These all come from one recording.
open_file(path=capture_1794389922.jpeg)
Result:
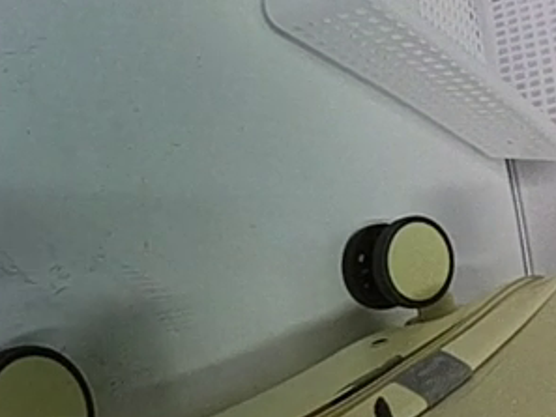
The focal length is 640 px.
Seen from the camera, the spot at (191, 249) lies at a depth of 33.5 cm.
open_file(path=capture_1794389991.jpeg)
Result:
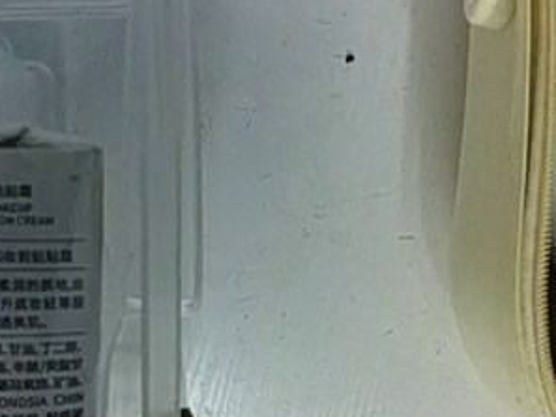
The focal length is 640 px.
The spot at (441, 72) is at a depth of 29.8 cm.
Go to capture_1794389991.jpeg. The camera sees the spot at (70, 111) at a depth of 26.6 cm.
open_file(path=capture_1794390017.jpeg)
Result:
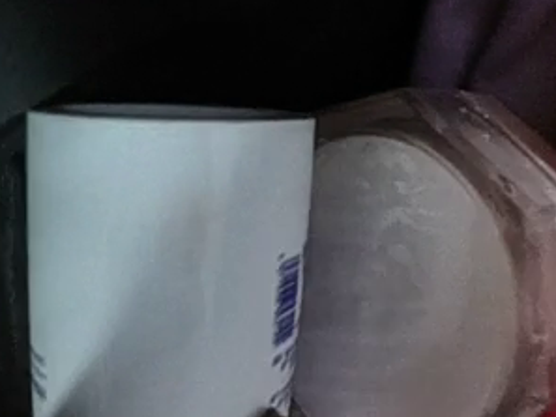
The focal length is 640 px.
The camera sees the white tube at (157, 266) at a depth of 7.7 cm.
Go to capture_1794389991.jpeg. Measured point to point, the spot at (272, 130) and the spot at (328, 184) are 3.5 cm apart.
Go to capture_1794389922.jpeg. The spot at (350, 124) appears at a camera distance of 44.3 cm.
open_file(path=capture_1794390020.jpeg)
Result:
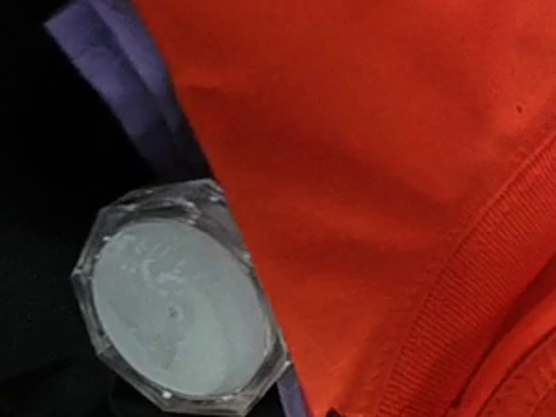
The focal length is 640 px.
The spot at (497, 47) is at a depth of 13.7 cm.
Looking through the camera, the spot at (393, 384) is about 13.9 cm away.
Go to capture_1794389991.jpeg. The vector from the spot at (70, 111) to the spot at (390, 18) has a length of 15.4 cm.
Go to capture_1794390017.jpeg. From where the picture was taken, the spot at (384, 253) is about 9.6 cm away.
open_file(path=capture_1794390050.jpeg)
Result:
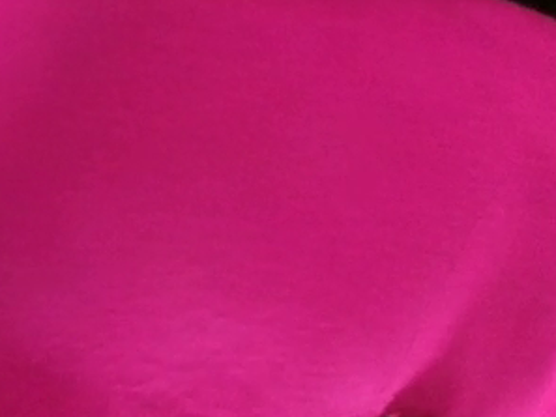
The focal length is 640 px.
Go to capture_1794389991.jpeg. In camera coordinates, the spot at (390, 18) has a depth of 29.4 cm.
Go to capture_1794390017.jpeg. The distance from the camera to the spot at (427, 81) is 11.6 cm.
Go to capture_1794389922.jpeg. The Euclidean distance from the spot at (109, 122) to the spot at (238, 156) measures 8.3 cm.
